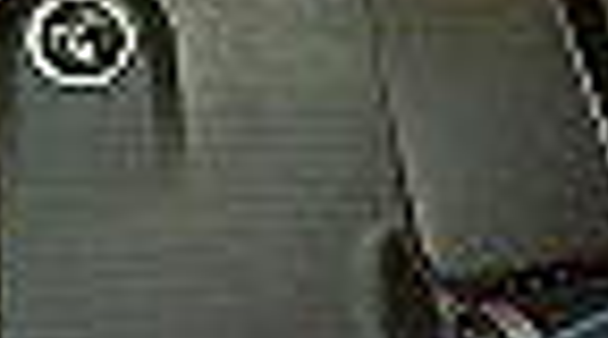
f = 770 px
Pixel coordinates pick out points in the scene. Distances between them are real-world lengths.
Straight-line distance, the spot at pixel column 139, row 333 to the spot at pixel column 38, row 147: 0.114 meters.
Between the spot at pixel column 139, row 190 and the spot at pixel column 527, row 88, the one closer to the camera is the spot at pixel column 139, row 190.
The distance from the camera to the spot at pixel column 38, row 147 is 0.453 meters.
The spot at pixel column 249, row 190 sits 0.469 meters from the camera.
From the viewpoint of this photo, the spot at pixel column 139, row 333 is 0.448 meters away.
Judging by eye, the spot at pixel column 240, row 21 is 0.491 meters from the camera.
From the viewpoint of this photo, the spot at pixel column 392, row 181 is 0.481 meters away.
